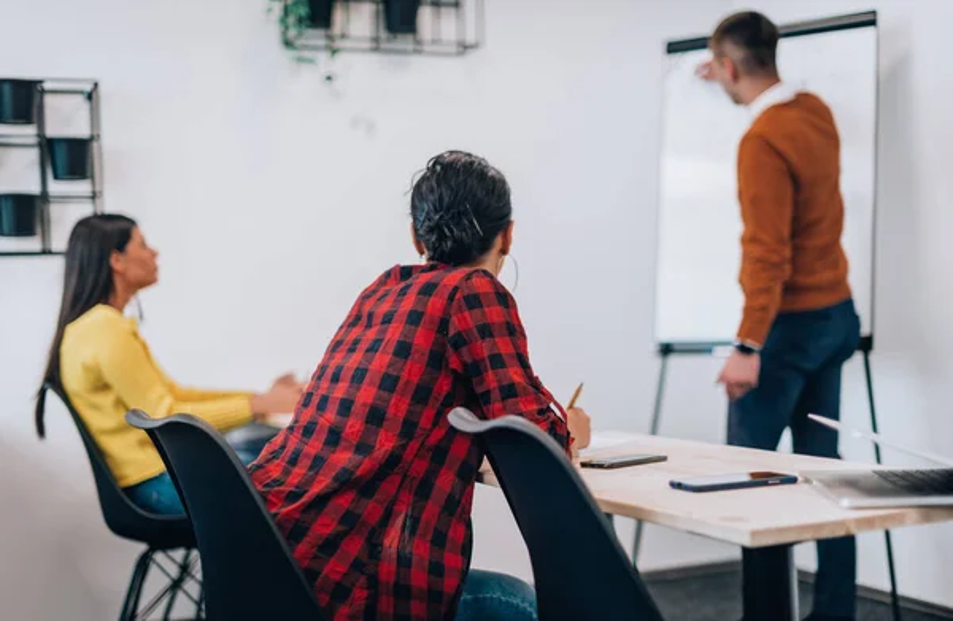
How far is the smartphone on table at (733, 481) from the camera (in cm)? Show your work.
Opposite edges: (670, 488), (796, 475)
Actual size ≈ 17.6 cm
Size in pixels = sqrt((796 - 670)^2 + (488 - 475)^2) = 127 px
Focal length ≈ 1120 px
Distance from the camera = focal length * actual size / size in pixels = 1120 * 17.6 / 127 = 155.2 cm
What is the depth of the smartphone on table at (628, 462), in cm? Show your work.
Opposite edges: (580, 466), (667, 457)
Actual size ≈ 14.4 cm
Size in pixels = sqrt((667 - 580)^2 + (466 - 457)^2) = 87 px
Distance from the camera = focal length * actual size / size in pixels = 1120 * 14.4 / 87 = 185.4 cm
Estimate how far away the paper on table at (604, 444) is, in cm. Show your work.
Opposite edges: (578, 454), (633, 435)
Actual size ≈ 11.5 cm
Size in pixels = sqrt((633 - 578)^2 + (454 - 435)^2) = 58 px
Distance from the camera = focal length * actual size / size in pixels = 1120 * 11.5 / 58 = 222.1 cm
